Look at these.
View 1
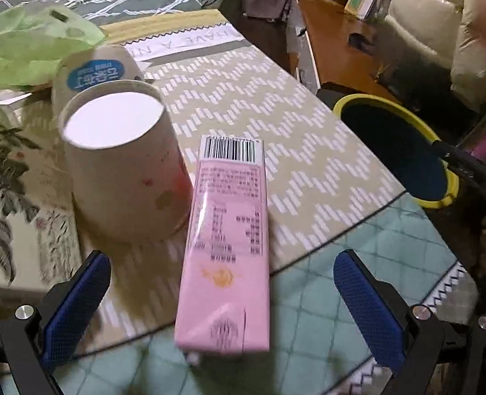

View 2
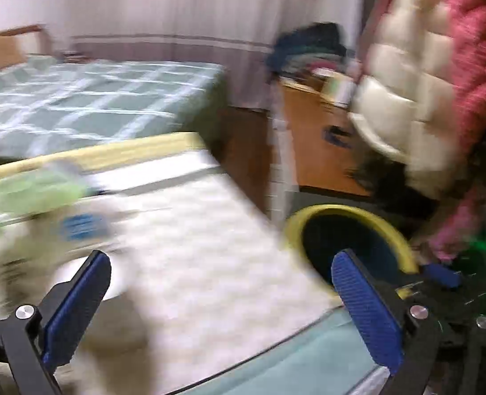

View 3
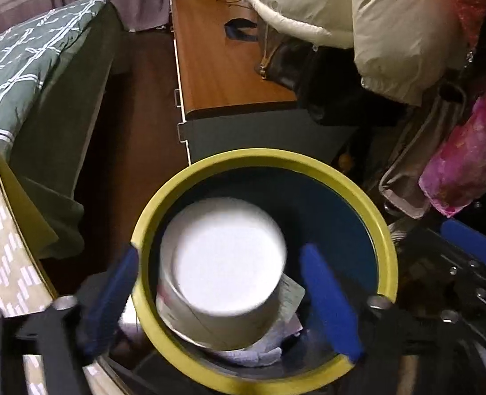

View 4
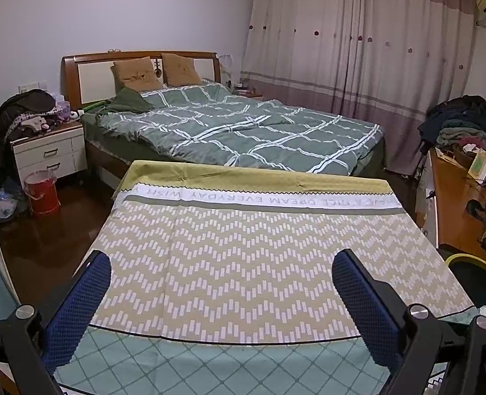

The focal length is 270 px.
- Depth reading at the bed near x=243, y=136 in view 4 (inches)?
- About 59.2 inches.
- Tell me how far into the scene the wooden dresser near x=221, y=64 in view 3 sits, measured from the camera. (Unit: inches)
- About 25.9 inches.
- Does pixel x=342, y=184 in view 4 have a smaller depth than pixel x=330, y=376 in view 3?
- No.
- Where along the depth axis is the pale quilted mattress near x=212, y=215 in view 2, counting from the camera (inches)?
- About 14.6 inches.
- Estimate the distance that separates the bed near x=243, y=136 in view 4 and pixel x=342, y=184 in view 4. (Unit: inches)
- About 38.4 inches.
